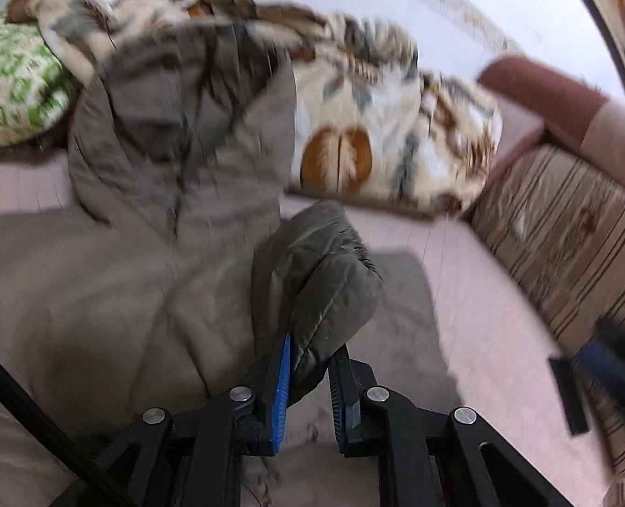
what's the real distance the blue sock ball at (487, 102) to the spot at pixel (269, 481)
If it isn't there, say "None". None
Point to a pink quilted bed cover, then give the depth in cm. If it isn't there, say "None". (475, 289), 42.4 centimeters
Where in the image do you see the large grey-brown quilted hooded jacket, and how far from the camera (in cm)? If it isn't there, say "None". (118, 280), 15.9 centimeters
